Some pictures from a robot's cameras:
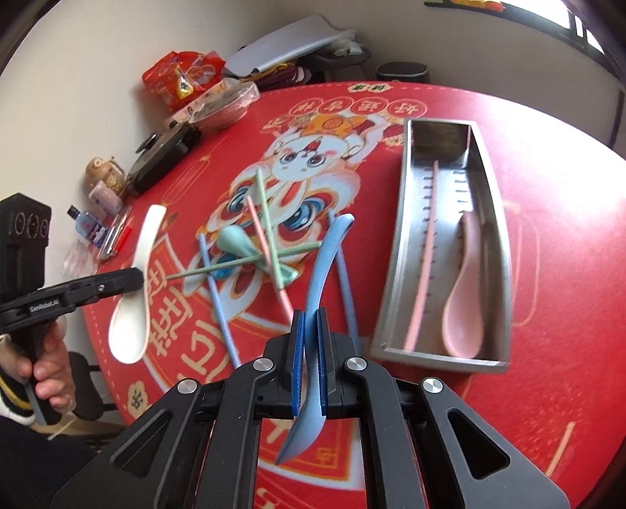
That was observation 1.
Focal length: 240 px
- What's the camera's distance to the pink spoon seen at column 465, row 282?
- The pink spoon seen at column 465, row 282 sits about 6.7 inches away.
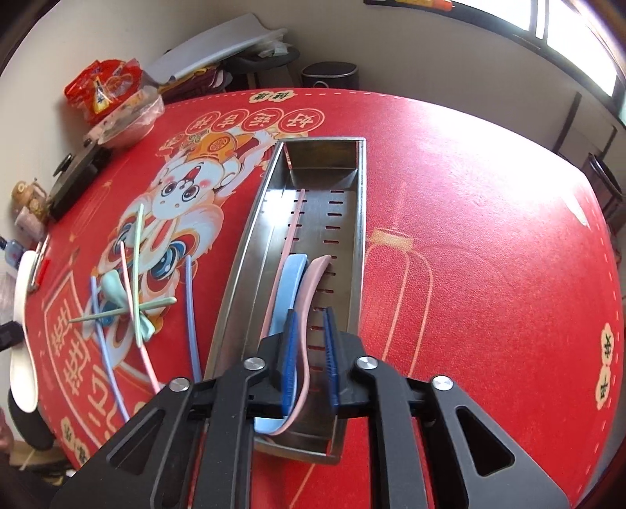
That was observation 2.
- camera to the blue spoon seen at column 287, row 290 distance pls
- Depth: 6.9 inches.
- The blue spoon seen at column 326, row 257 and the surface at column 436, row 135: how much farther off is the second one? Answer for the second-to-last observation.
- The surface at column 436, row 135 sits 4.8 inches further back.
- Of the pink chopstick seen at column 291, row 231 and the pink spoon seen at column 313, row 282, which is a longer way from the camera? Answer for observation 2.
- The pink chopstick is the more distant one.
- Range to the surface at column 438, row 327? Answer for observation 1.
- That's 6.6 inches.
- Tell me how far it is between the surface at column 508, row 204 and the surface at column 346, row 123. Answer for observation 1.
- It's about 11.0 inches.
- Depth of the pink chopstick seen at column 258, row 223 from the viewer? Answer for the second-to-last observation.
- Its depth is about 11.4 inches.
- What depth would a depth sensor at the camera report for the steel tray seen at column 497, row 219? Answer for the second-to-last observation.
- Its depth is about 6.0 inches.
